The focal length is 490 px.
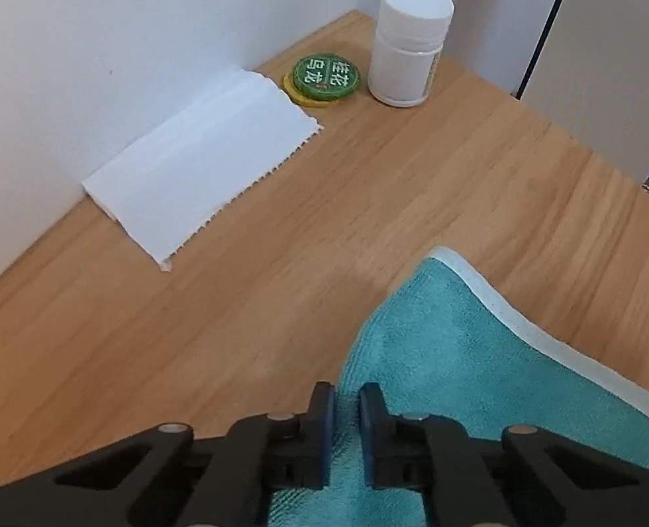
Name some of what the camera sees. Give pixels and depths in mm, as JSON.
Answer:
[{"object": "white cap", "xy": [415, 14], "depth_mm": 237}, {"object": "light wooden table", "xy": [97, 322], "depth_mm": 212}]

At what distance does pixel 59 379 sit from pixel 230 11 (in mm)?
214

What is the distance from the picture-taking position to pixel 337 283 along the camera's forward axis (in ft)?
0.753

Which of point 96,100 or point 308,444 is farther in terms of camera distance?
point 96,100

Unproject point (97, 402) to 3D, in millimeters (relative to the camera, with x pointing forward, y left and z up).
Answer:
(194, 99, -60)

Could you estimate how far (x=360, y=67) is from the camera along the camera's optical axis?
1.008 ft

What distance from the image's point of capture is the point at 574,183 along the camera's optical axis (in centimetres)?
27.3

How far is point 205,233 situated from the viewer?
239 millimetres

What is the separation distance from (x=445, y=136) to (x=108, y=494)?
0.874 ft

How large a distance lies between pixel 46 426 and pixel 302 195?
0.169 m

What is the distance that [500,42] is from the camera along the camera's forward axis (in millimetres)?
598

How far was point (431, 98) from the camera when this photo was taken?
0.300 meters

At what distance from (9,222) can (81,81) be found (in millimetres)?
79

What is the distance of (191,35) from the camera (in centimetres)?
24.3

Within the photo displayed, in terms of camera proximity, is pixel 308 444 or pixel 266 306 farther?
pixel 266 306

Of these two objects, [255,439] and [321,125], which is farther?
[321,125]

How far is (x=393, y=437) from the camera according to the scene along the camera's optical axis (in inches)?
3.99

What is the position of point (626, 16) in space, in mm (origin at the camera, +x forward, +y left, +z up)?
(344, -269, 225)
